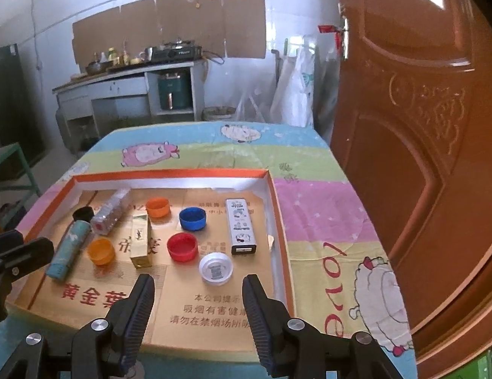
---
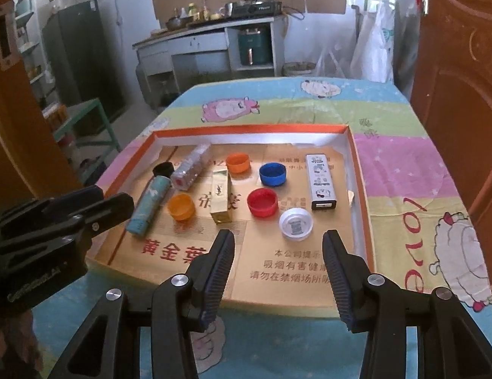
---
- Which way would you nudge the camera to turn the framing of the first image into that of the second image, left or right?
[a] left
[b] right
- [a] left
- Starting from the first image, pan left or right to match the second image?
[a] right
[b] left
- [b] left
